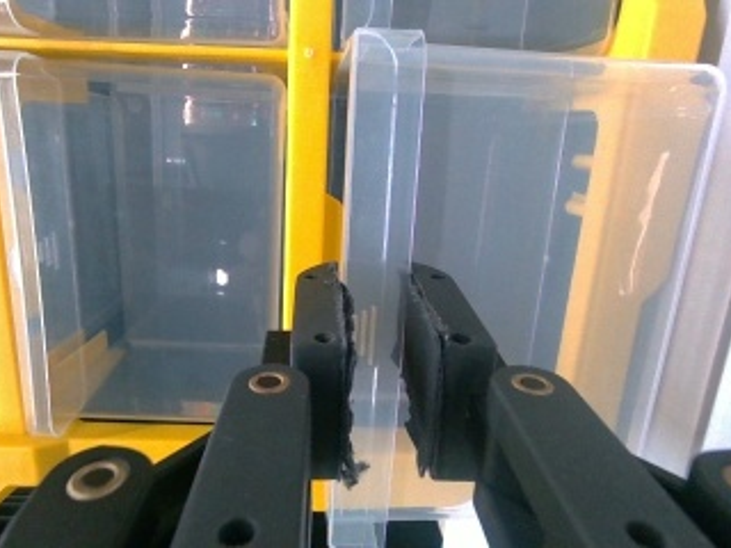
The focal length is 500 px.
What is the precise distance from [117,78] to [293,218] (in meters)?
0.07

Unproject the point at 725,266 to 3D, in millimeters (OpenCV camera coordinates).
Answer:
(85, -2, 124)

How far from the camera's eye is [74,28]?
0.13m

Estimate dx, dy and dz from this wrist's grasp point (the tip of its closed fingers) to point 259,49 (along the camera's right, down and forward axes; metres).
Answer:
(-0.031, -0.069, 0.022)

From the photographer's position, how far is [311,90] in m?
0.14

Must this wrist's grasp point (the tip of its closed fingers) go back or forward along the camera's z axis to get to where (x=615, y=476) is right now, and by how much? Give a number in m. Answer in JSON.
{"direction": "back", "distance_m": 0.056}

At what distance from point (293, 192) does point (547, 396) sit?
96mm

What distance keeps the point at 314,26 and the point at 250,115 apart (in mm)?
33

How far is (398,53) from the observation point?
80mm

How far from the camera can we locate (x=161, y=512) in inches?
2.37

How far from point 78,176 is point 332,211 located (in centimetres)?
8.1

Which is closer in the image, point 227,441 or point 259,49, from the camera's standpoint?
point 227,441

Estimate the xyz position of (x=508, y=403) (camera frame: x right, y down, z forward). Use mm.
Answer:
(19, 18, 70)

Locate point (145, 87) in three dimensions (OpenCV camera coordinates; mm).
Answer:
(-66, -55, 141)

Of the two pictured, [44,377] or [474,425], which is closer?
[474,425]

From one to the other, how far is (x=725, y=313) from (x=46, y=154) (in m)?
0.19

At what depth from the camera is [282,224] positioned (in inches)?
6.15

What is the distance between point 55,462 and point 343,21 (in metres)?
0.16

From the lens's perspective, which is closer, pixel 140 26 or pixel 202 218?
pixel 140 26

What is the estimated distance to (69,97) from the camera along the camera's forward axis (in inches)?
5.52

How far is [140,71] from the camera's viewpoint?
13.8cm

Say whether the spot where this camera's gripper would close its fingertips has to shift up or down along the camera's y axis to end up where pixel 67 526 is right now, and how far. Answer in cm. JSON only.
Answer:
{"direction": "down", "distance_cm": 2.0}

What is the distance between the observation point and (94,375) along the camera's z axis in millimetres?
166

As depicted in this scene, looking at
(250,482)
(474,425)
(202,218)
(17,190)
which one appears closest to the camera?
(250,482)

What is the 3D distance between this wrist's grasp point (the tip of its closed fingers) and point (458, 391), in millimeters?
39

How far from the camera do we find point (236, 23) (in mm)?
136

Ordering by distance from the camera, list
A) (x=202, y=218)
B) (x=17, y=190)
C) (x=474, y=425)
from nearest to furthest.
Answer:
(x=474, y=425)
(x=17, y=190)
(x=202, y=218)
